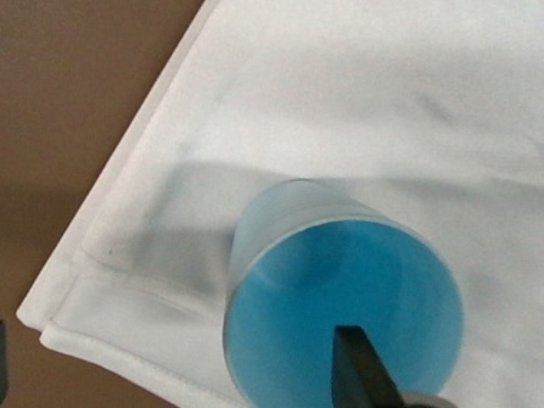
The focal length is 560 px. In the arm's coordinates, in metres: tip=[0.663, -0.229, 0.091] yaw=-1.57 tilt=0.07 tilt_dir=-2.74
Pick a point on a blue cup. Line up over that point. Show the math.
Blue cup: at (316, 289)
Going straight down, the gripper lands at: (177, 248)
Error right in the picture ≈ 0.062 m
Error up in the picture ≈ -0.019 m
Picture right, in the arm's axes = (cos(yaw), sin(yaw)) = (cos(-1.57), sin(-1.57)) = (0.001, -1.000)
Picture up, in the arm's axes = (-sin(yaw), cos(yaw)) = (1.000, 0.001)
Move = error right × picture right + error up × picture up = 0.062 × (0.001, -1.000) + (-0.019) × (1.000, 0.001) = (-0.019, -0.062) m
Goal = tip + move = (0.663, -0.229) + (-0.019, -0.062) = (0.644, -0.291) m
Distance to move = √((-0.019)² + (-0.062)²) = 0.065 m
Lined up before moving (within 0.02 m)? 0.065 ≥ 0.02, so no
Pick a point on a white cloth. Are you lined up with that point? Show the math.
White cloth: at (458, 5)
Going straight down, the gripper lands at: (177, 248)
Error right in the picture ≈ 0.124 m
Error up in the picture ≈ 0.105 m
Picture right, in the arm's axes = (cos(yaw), sin(yaw)) = (cos(-1.57), sin(-1.57)) = (0.001, -1.000)
Picture up, in the arm's axes = (-sin(yaw), cos(yaw)) = (1.000, 0.001)
Move = error right × picture right + error up × picture up = 0.124 × (0.001, -1.000) + 0.105 × (1.000, 0.001) = (0.105, -0.124) m
Goal = tip + move = (0.663, -0.229) + (0.105, -0.124) = (0.768, -0.353) m
Distance to move = √(0.105² + (-0.124)²) = 0.162 m
Lined up (within 0.02 m)? 0.162 ≥ 0.02, so no
